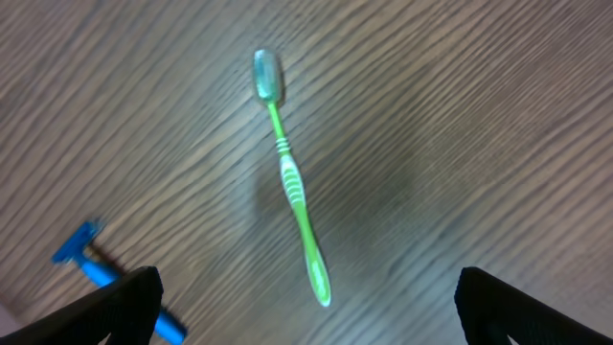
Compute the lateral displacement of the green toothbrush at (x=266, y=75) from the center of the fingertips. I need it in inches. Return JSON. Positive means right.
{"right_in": -1}

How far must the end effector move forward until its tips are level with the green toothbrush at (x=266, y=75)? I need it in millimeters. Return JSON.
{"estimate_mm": 147}

